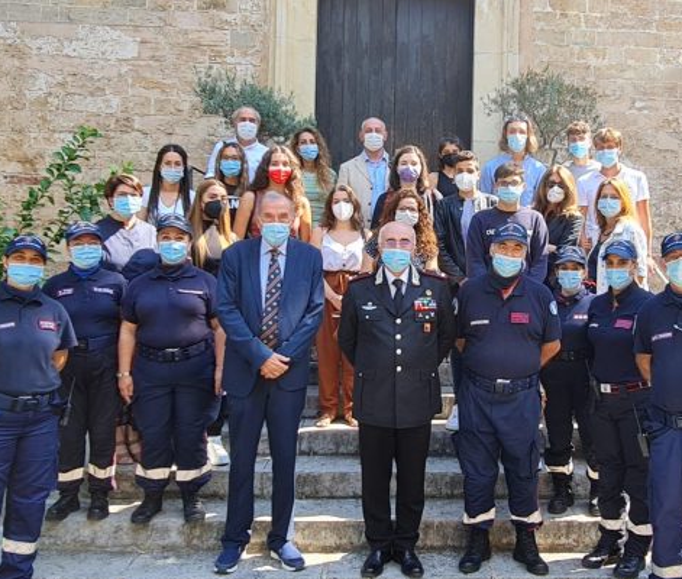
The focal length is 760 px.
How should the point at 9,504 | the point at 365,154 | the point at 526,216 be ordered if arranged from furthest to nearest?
the point at 365,154, the point at 526,216, the point at 9,504

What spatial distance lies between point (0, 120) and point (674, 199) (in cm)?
737

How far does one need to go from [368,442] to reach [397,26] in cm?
590

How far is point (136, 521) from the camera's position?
447 centimetres

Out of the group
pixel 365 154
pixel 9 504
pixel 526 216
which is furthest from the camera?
pixel 365 154

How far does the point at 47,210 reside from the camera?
27.1 ft

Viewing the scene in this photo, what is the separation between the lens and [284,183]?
16.8 ft

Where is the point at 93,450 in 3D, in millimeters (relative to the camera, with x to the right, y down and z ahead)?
(-1443, 940, 4523)

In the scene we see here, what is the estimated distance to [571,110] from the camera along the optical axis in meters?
7.39

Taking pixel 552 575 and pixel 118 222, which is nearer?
pixel 552 575

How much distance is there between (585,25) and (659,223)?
7.75 feet

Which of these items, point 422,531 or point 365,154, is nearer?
point 422,531

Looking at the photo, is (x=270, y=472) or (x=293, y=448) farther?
(x=270, y=472)

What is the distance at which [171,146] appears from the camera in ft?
17.6

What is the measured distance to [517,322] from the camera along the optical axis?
411 cm

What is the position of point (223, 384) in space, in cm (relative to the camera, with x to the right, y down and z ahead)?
(-64, 52, 420)

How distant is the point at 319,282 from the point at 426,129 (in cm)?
483

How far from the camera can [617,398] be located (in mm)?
4120

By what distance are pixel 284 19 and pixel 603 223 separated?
4.64 metres

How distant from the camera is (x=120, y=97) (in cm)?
814

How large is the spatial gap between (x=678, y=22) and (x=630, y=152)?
1555mm

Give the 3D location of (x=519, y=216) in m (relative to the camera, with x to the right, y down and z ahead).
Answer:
(1.14, -0.47, 4.86)

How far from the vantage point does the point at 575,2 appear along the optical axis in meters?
8.31
